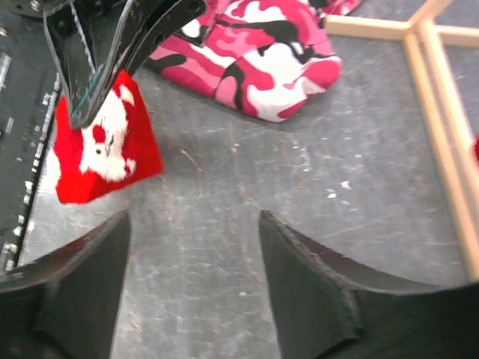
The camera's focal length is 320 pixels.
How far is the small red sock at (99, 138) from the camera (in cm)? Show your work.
True span ≈ 6.5 cm
Edges: (57, 156), (149, 118)
Span in the image = √((149 - 57)² + (156 - 118)²) = 100 px
Distance = focal length · true span / span in the image = 320 · 6.5 / 100 = 20.8 cm
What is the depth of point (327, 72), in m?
0.371
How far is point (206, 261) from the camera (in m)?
0.339
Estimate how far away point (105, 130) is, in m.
0.202
